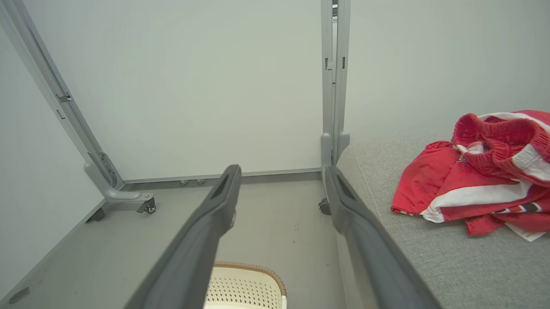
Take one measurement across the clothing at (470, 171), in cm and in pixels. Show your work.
Real span ≈ 15.7 cm
Edge pixels: (470, 113), (470, 234)
Span in pixels = 234 - 113 = 121 px
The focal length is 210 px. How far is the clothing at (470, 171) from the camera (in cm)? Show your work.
Distance = focal length × real span / span in pixels = 210 × 15.7 / 121 = 27.2 cm
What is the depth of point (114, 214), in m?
0.922
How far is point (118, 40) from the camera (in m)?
0.681
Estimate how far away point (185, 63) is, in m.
0.711
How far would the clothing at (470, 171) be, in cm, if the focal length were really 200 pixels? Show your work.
Distance = focal length × real span / span in pixels = 200 × 15.7 / 121 = 26.0 cm
